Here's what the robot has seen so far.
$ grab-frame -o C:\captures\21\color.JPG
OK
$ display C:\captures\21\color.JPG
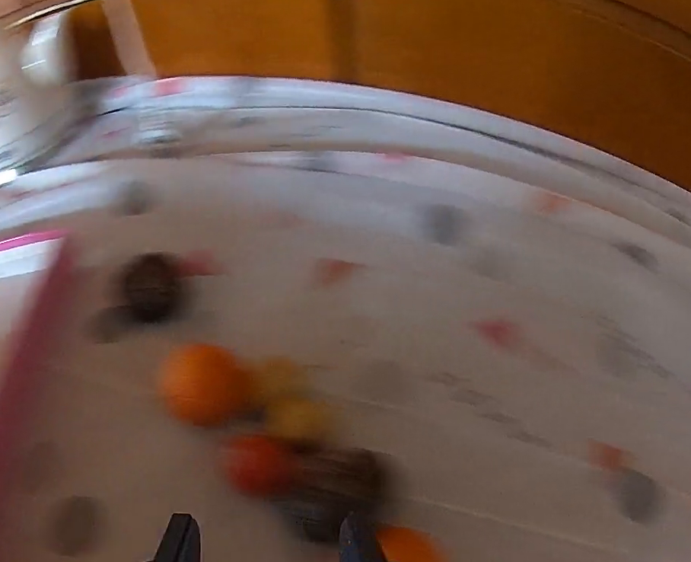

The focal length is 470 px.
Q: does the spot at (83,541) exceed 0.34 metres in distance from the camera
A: No.
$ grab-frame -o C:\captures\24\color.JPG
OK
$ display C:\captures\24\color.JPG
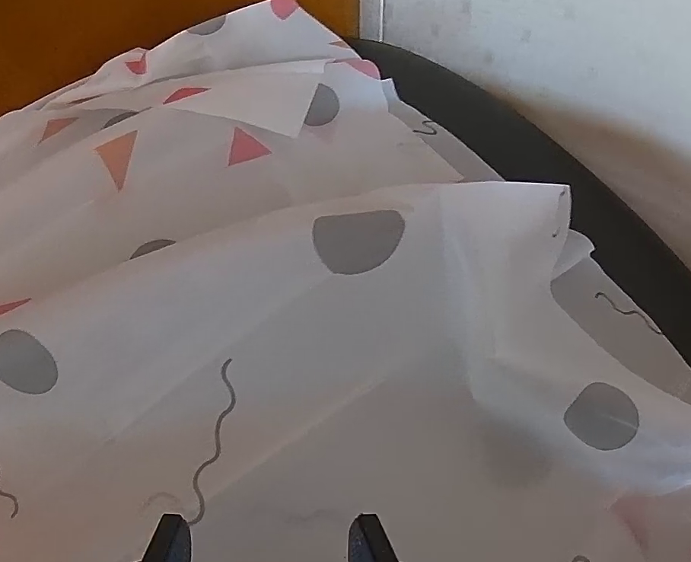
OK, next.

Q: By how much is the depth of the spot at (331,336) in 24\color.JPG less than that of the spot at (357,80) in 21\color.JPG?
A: 0.242 metres.
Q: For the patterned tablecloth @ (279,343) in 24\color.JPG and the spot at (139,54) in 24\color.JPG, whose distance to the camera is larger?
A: The spot at (139,54) in 24\color.JPG.
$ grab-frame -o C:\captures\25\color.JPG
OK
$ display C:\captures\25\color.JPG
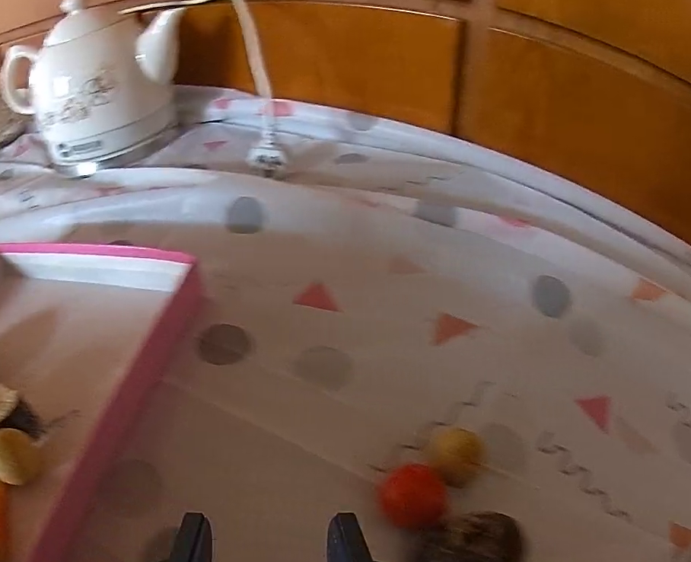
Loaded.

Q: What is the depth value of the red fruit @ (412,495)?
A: 0.174 metres.
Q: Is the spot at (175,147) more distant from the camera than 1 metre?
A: No.
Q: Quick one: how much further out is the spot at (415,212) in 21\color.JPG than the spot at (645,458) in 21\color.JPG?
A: 0.103 metres.
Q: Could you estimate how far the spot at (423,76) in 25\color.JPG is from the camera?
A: 0.402 metres.
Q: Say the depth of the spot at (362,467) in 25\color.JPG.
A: 0.201 metres.
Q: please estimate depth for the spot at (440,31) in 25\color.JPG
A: 0.370 metres.
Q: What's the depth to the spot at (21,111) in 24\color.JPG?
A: 0.270 metres.
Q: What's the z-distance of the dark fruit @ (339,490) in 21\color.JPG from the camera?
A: 0.153 metres.
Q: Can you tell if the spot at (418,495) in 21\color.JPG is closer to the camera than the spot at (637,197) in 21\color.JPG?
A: Yes.
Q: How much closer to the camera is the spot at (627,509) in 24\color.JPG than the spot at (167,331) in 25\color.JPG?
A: 0.080 metres.
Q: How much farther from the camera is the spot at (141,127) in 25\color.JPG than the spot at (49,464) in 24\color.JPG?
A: 0.276 metres.
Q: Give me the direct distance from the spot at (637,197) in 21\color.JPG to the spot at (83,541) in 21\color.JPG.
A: 0.446 metres.
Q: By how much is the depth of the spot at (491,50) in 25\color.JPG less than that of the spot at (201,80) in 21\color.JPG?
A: 0.057 metres.
